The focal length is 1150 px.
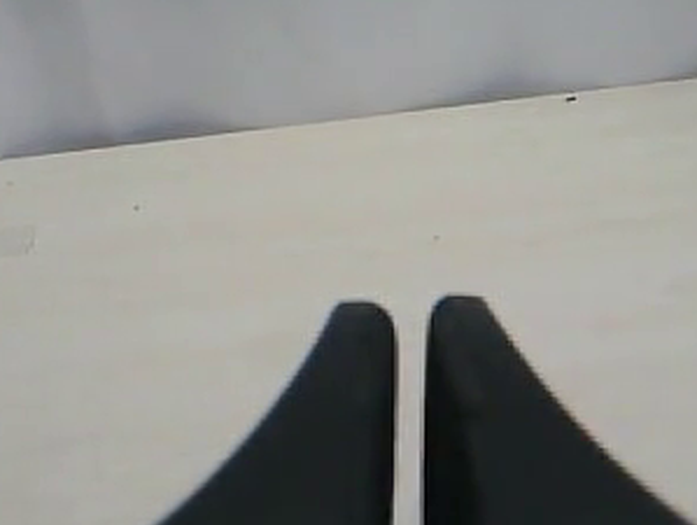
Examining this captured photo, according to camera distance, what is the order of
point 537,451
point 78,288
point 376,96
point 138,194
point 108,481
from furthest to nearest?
point 376,96 > point 138,194 > point 78,288 > point 108,481 > point 537,451

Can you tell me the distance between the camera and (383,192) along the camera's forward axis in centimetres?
65.7

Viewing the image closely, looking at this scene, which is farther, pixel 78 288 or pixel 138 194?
pixel 138 194

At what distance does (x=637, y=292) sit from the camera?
0.54 metres

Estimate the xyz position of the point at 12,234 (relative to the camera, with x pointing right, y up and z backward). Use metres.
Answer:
(-0.191, 0.017, -0.664)

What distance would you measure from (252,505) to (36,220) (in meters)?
0.62

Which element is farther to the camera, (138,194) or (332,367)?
(138,194)

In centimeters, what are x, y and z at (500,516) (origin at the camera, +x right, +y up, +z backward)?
(1.0, -1.6, -7.7)

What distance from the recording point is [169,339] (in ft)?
1.80

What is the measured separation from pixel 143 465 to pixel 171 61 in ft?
1.10

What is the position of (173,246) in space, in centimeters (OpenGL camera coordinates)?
(-9.5, 0.9, -62.9)

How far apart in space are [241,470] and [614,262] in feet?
1.63

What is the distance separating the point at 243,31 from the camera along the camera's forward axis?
0.72m

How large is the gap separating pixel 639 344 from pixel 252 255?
21.0 cm

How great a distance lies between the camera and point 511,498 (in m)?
0.08

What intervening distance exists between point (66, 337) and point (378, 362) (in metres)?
0.48

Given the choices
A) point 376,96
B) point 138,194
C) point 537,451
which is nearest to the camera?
point 537,451

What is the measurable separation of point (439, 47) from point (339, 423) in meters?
0.66

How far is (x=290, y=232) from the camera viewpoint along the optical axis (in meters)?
0.63

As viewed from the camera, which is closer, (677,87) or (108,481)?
(108,481)

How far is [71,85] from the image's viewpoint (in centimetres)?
74.2

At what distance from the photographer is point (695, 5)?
724 mm

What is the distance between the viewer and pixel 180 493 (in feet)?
1.51
